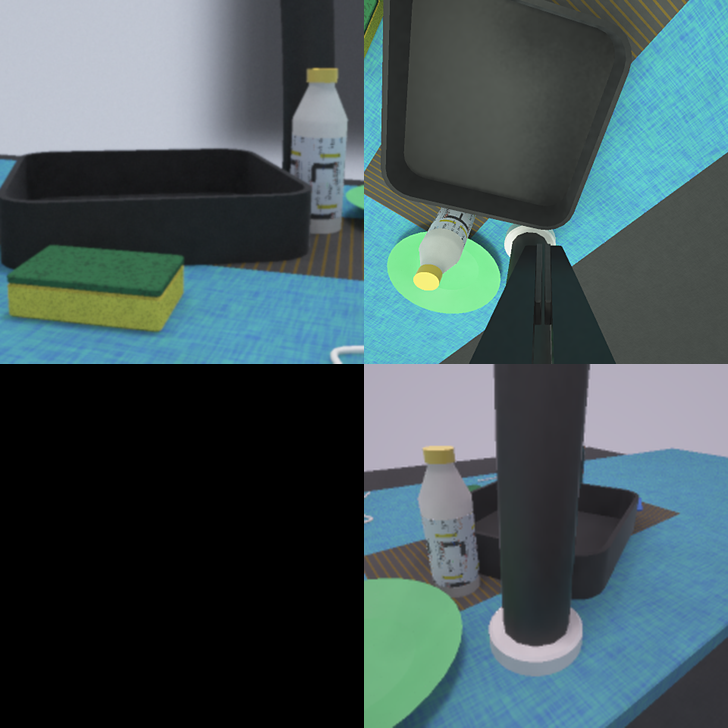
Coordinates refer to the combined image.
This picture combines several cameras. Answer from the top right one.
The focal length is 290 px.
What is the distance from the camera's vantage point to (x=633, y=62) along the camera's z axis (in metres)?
0.383

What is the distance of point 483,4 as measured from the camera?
349 millimetres

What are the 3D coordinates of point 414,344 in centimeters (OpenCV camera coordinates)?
(-30.1, 37.3, 66.0)

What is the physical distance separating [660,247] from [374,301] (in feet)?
4.544

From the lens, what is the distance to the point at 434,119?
41.4 centimetres

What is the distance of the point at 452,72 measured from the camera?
385 millimetres

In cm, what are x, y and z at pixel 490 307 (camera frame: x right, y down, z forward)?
(-11.6, 26.2, 60.3)

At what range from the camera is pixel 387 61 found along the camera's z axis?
325 mm

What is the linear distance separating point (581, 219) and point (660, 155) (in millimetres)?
165

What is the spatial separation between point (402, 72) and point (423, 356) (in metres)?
0.646

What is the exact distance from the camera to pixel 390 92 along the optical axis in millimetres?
347

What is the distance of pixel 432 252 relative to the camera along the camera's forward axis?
0.357 metres

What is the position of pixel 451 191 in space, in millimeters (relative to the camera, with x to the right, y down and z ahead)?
(-147, 15, 446)

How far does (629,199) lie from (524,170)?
0.182 meters

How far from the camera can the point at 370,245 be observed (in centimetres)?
52.5

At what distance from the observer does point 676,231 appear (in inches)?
60.03

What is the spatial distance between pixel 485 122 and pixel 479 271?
11.52 inches
